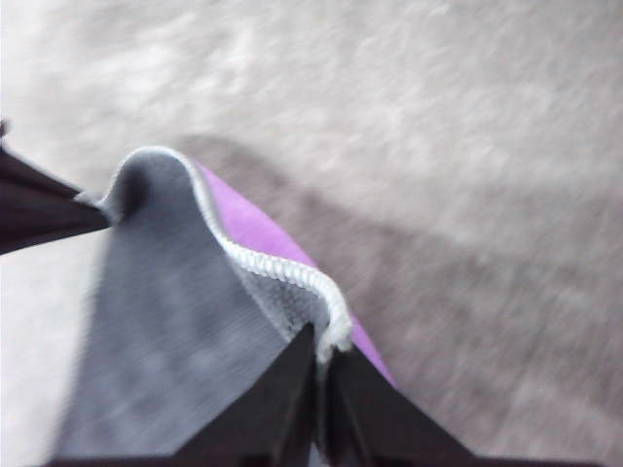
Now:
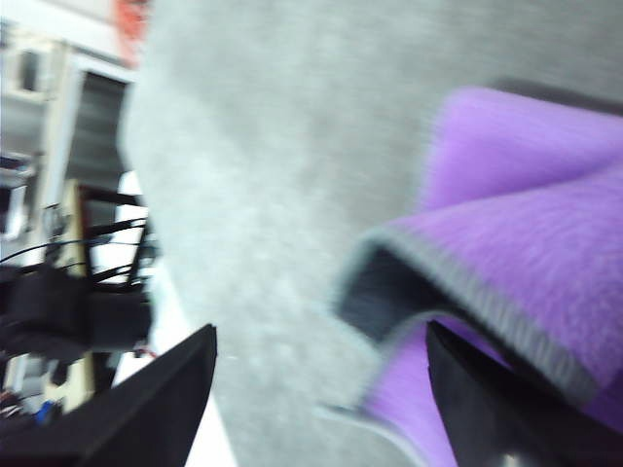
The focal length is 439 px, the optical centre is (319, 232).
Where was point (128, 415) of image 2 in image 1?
on the gripper
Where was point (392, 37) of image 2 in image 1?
[44, 297]
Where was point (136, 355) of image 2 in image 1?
out of view
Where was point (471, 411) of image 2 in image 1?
on the gripper
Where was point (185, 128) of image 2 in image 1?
out of view
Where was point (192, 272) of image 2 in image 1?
out of view
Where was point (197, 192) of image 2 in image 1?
out of view
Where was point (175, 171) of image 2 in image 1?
out of view
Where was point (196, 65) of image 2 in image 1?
out of view
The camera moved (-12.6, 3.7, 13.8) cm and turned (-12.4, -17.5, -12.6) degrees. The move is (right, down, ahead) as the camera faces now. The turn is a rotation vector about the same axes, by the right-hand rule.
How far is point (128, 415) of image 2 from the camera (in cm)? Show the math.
Same point in image 1: it moves with the camera, so can't triangulate
Depth ≈ 7.8 cm
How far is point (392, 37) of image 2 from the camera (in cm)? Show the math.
Same point in image 1: (44, 297)
Lens distortion: small
Without the rotation = (44, 297) rotated by (12.4, 17.5, 12.6) degrees = (207, 159)
Shift in x = 207 - 392 = -185 px
Pixels from centre = 207 - 319 = -112 px
Depth = (focal length * move right - pixels from centre * move ahead) / shift = (439 * (-12.6) - (-112) * 13.8) / (-185) = (-5531.4 - (-1545.6)) / (-185) = -3985.8 / (-185) = 21.5 cm
